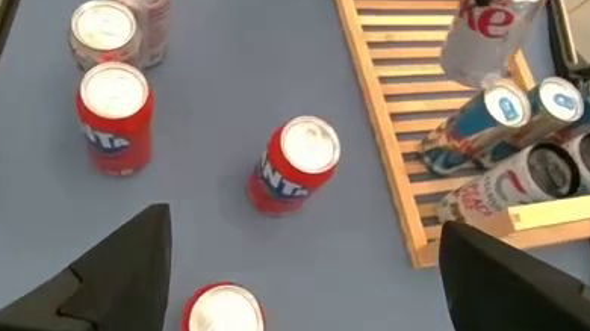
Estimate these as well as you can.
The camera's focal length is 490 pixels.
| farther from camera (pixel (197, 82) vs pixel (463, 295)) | pixel (197, 82) |
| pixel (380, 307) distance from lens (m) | 0.521 |
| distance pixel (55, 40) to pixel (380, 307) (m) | 0.453 |
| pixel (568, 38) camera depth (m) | 0.746 |
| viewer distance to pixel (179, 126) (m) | 0.532 |
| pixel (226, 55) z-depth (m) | 0.584 |
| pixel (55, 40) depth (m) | 0.529 |
